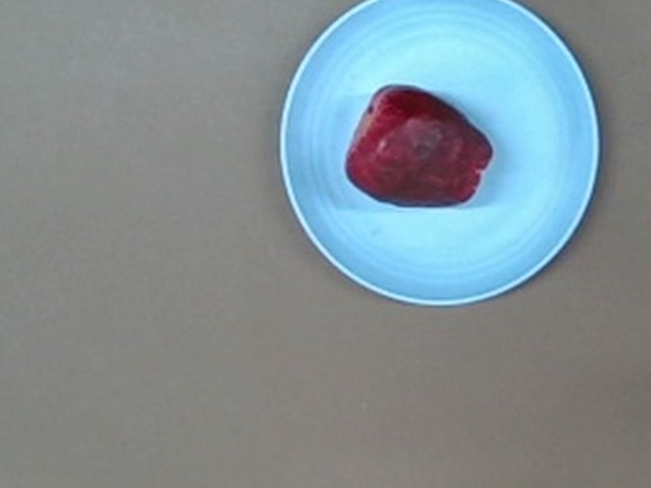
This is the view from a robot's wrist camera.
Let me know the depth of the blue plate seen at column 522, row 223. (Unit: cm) Close to 60.1 cm.
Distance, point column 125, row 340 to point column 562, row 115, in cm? 33.4 cm
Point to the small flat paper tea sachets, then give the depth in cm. I can't spot any small flat paper tea sachets.
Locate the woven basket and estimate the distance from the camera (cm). There isn't a woven basket in this view.
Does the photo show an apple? Yep.
